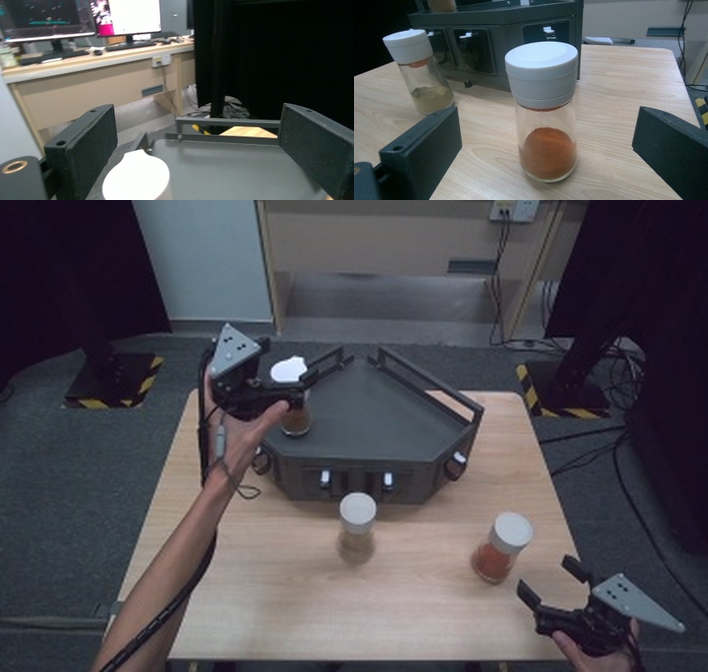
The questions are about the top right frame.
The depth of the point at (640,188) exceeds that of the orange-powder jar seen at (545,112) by 0.031 meters.
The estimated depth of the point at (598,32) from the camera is 1.441 meters.
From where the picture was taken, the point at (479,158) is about 0.219 meters away.
